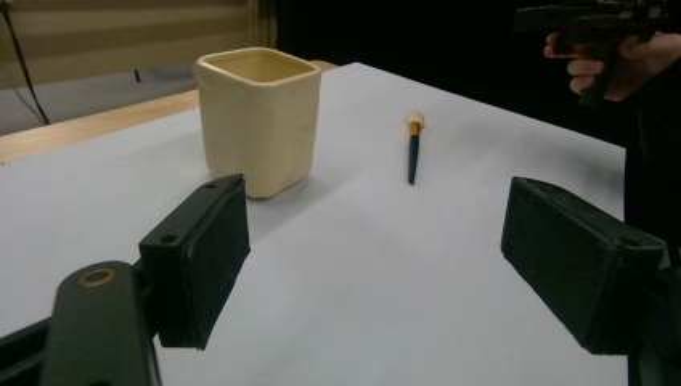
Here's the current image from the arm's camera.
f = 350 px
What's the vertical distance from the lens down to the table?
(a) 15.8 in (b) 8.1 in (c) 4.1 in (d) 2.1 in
b
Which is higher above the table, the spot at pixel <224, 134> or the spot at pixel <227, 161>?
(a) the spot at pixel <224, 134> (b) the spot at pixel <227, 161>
a
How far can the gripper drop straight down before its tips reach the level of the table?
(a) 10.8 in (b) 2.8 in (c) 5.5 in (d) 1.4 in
c
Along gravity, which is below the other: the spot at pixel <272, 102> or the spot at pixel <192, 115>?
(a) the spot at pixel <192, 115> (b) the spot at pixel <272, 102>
a
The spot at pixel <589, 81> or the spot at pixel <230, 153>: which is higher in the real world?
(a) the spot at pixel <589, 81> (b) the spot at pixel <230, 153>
a
